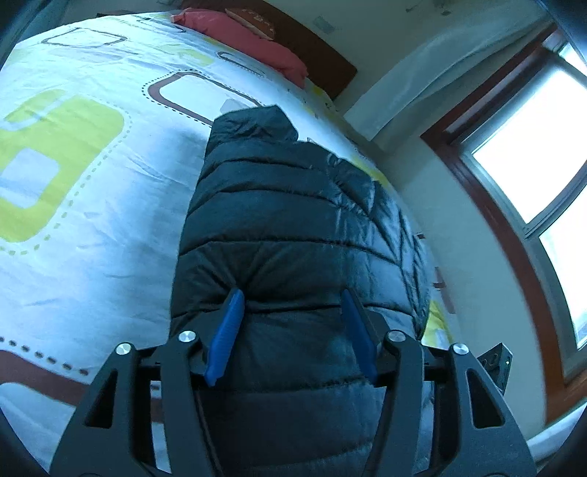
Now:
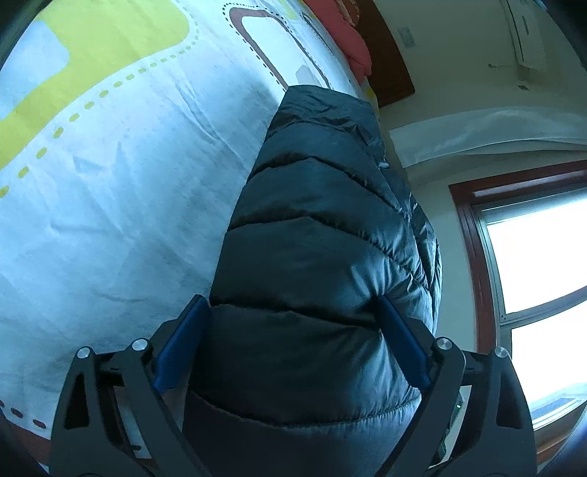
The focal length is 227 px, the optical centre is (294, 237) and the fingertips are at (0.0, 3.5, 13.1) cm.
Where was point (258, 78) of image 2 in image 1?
[184, 128]
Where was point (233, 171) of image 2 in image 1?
[181, 194]
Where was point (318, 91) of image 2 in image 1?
[234, 115]
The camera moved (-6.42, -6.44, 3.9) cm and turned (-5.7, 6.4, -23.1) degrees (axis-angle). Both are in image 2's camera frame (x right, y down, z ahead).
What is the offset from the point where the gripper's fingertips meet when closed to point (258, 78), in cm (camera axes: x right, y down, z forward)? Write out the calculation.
Same point in image 1: (184, 128)
Lens distortion: too large to triangulate
Depth ≈ 18.5 cm
Right of the camera ≈ -3.7 cm
Down from the camera ≈ -16.0 cm
From the fingertips = (right, down, depth) - fingertips = (-3.7, -16.0, 18.5) - (0.0, 3.5, 13.1) = (-3.7, -19.5, 5.4) cm
Would the fingertips close on that exact spot? no
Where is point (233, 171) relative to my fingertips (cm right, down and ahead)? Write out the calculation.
Same point in image 1: (181, 194)
Lens distortion: too large to triangulate
Depth ≈ 14.6 cm
Right of the camera ≈ -4.2 cm
Down from the camera ≈ -4.5 cm
From the fingertips = (right, down, depth) - fingertips = (-4.2, -4.5, 14.6) - (0.0, 3.5, 13.1) = (-4.2, -8.0, 1.5) cm
Would the fingertips close on that exact spot? no
